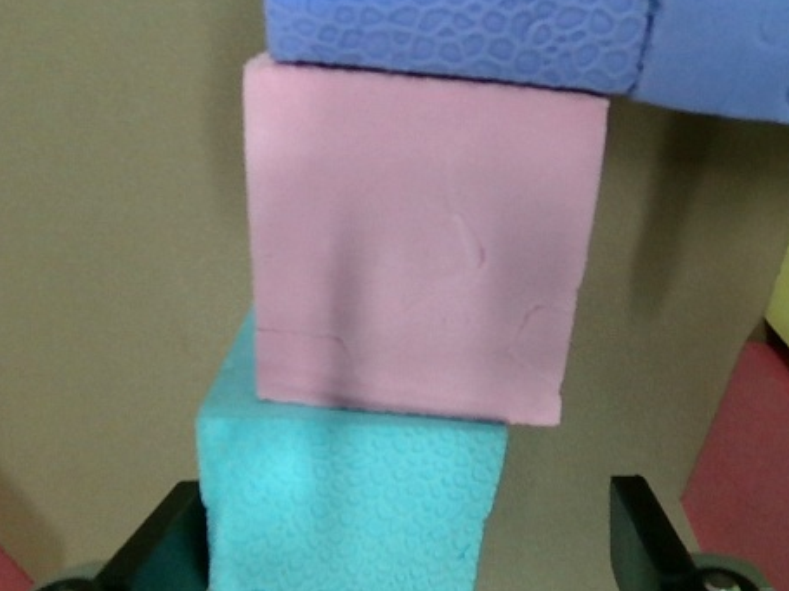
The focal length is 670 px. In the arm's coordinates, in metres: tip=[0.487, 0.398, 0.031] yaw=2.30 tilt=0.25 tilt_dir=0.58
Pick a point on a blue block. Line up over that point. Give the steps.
Blue block: at (347, 517)
Going straight down, the gripper lands at: (413, 488)
Offset right in the picture ≈ -0.010 m
Offset up in the picture ≈ 0.017 m, after correcting for the viewing angle (in raw pixels, the point is below the landing spot)
Picture right, in the arm's axes = (cos(yaw), sin(yaw)) = (cos(2.30), sin(2.30)) = (-0.666, 0.746)
Picture up, in the arm's axes = (-sin(yaw), cos(yaw)) = (-0.746, -0.666)
Move = offset right × picture right + offset up × picture up = -0.010 × (-0.666, 0.746) + 0.017 × (-0.746, -0.666) = (-0.006, -0.019) m
Goal = tip + move = (0.487, 0.398) + (-0.006, -0.019) = (0.481, 0.379) m
Distance to move = √((-0.006)² + (-0.019)²) = 0.01992 m
Lined up to begin with (within 0.02 m)? 0.01992 < 0.02, so yes
